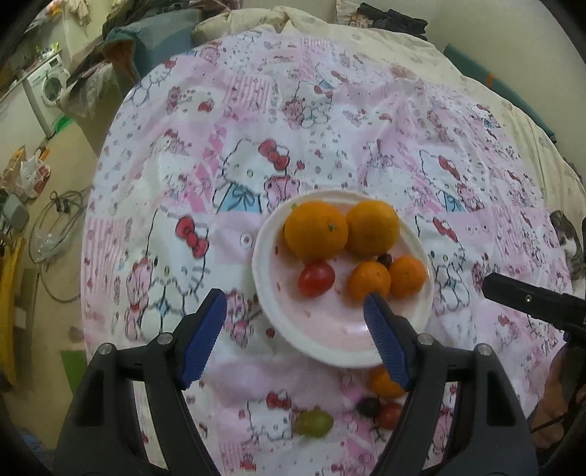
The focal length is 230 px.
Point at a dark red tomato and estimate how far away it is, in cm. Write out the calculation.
Position in the image: (318, 276)
Opposite edges: (298, 284), (334, 273)
Span in pixels = √((334 - 298)² + (284 - 273)²) = 38 px
Actual span ≈ 3.6 cm
Distance from the camera = focal length · actual span / span in pixels = 230 · 3.6 / 38 = 21.8 cm
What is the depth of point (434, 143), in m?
0.364
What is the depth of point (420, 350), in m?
0.064
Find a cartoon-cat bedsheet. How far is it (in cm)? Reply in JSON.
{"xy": [253, 119], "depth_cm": 33.5}
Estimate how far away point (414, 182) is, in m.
0.306
